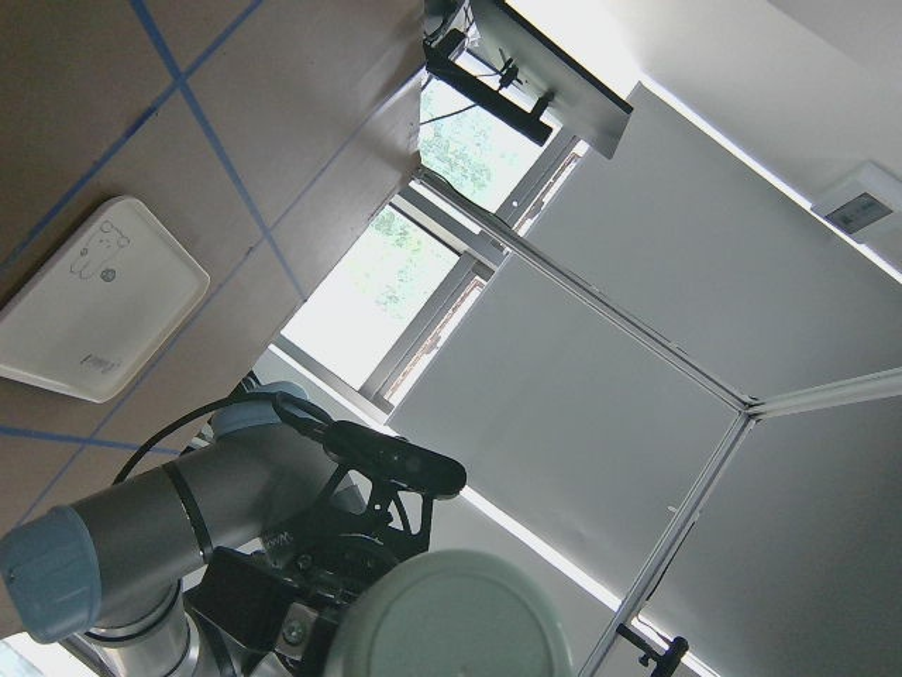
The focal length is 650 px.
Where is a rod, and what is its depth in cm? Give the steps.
Pixel: (565, 278)
Endpoints: (416, 171), (745, 408)
Size in the image = √((745 - 416)² + (408 - 171)²) = 405 px
Physical size ≈ 90.7 cm
Depth = focal length × physical size / size in the image = 650 × 90.7 / 405 = 145.6 cm
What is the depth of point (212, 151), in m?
0.754
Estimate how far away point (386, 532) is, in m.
0.384
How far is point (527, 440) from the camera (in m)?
2.588
